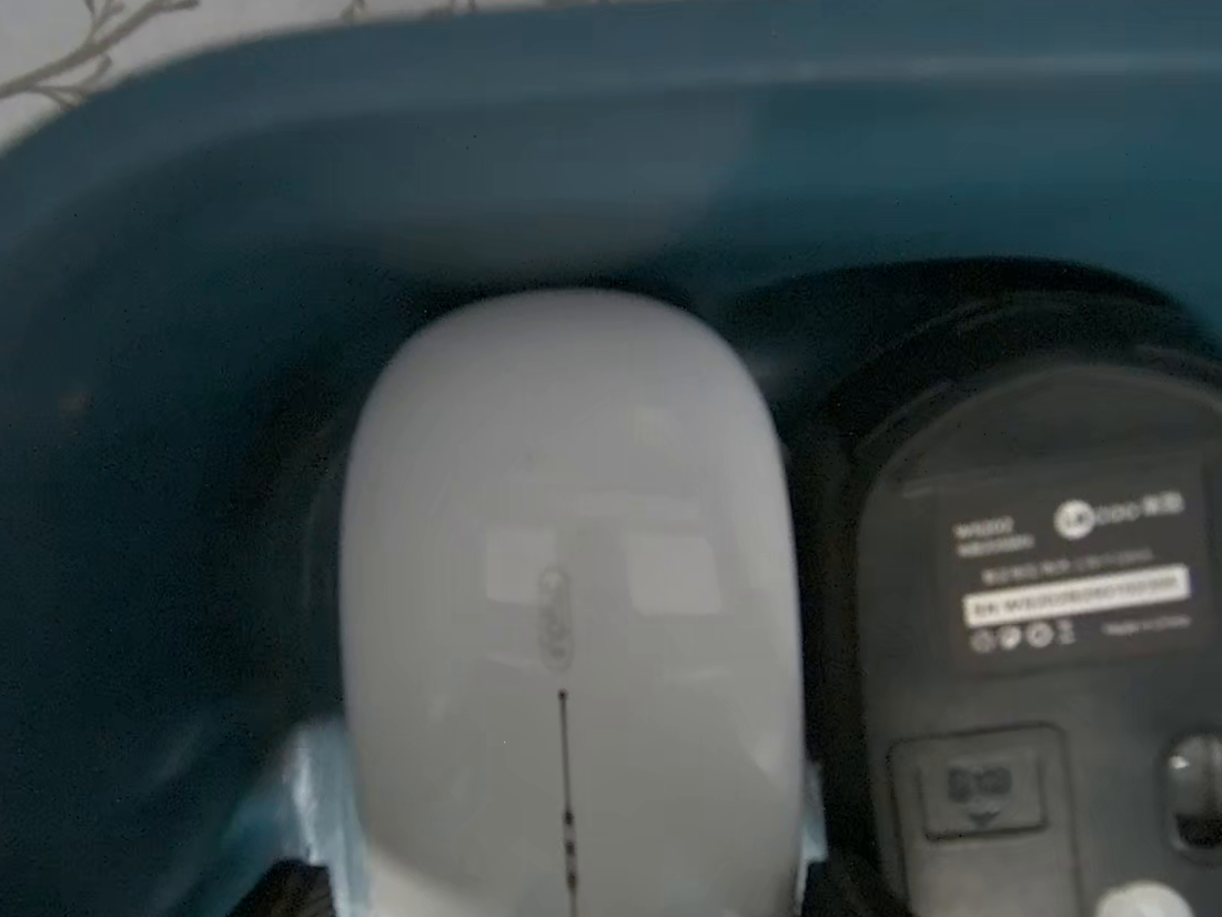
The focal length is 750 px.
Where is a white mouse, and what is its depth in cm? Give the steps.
Location: (568, 535)
Edges: (347, 709), (799, 685)
Apparent span = sqrt((799 - 347)**2 + (709 - 685)**2) = 453 px
Actual span ~ 5.4 cm
Distance from the camera = focal length * actual span / apparent span = 750 * 5.4 / 453 = 8.9 cm
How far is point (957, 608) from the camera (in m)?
0.09
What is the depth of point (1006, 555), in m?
0.09
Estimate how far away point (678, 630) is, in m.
0.08
